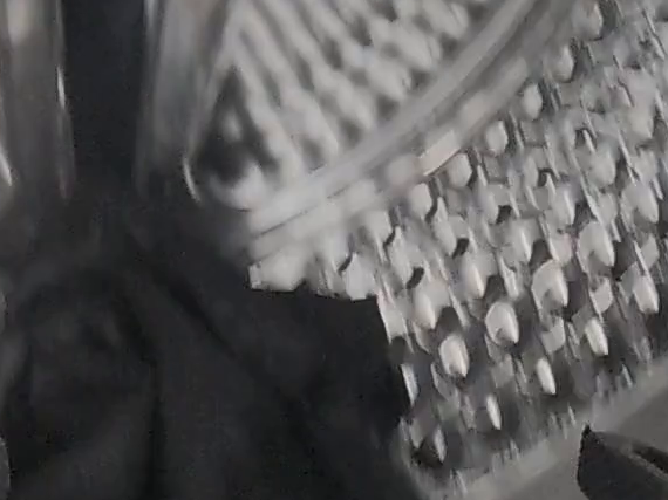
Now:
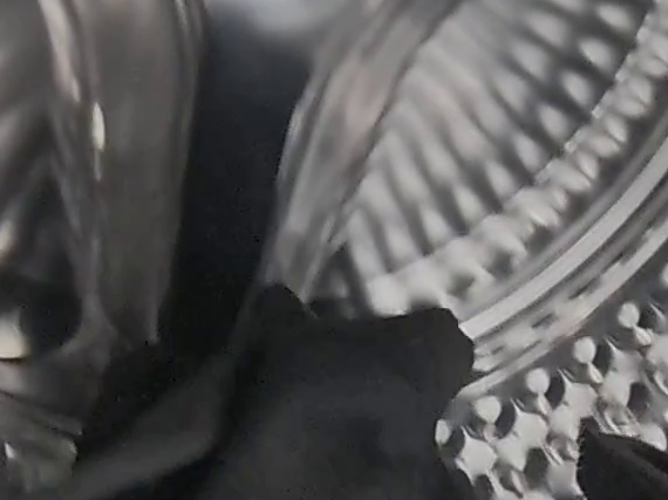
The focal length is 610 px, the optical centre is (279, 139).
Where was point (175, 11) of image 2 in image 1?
out of view
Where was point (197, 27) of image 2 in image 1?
out of view
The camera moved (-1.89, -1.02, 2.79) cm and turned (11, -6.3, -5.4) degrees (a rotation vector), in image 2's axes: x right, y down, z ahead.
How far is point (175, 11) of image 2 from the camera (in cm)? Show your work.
Same point in image 1: out of view, so can't triangulate
Depth ≈ 17.2 cm
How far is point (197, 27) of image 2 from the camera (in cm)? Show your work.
Same point in image 1: out of view, so can't triangulate
Depth ≈ 17.5 cm
